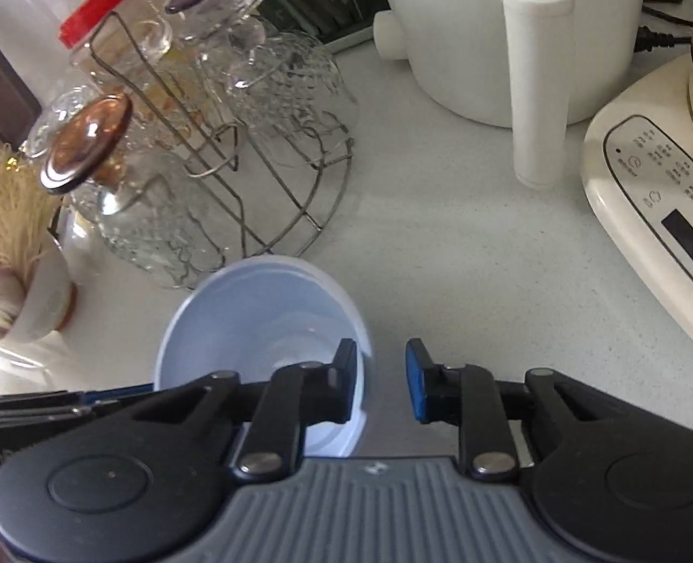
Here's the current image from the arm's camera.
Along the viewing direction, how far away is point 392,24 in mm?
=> 234mm
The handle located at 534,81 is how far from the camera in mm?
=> 128mm
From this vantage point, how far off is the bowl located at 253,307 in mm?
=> 185mm
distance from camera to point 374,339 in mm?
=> 208mm
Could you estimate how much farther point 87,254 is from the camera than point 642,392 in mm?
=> 194mm
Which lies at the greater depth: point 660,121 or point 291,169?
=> point 291,169
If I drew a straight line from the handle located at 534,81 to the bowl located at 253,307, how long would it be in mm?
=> 158mm
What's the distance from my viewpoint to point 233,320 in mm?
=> 186mm
